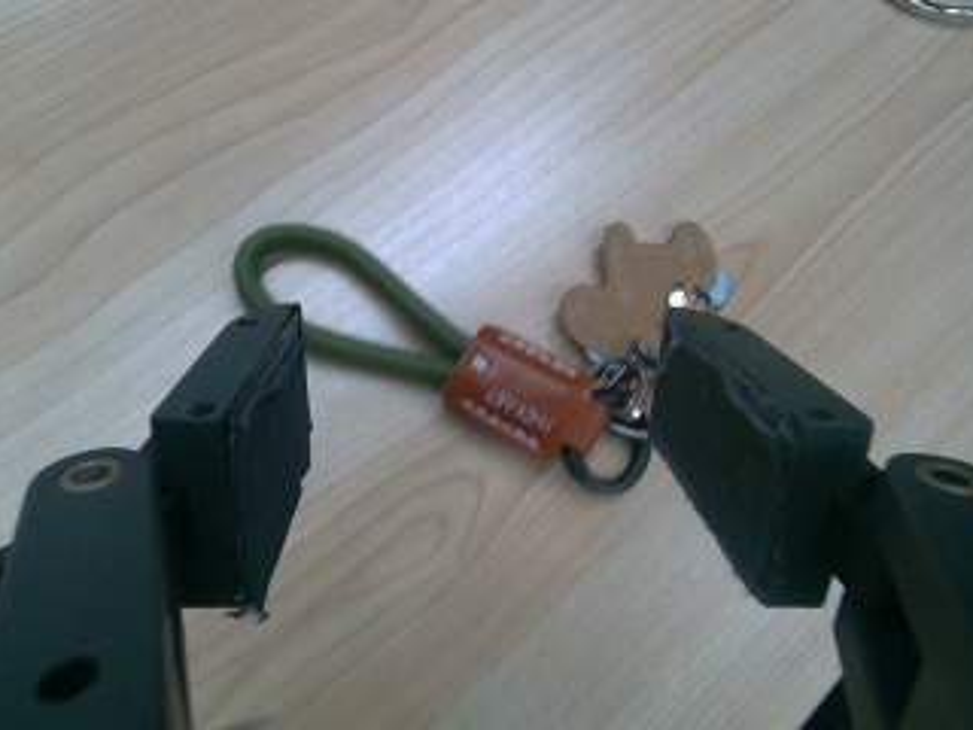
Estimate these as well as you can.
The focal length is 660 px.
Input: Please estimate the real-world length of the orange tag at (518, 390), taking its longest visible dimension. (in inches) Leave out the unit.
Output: 1.6
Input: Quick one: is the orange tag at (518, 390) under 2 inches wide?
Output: yes
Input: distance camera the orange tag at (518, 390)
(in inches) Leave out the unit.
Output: 6.5
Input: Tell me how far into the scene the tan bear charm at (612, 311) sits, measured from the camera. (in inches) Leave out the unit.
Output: 7.4
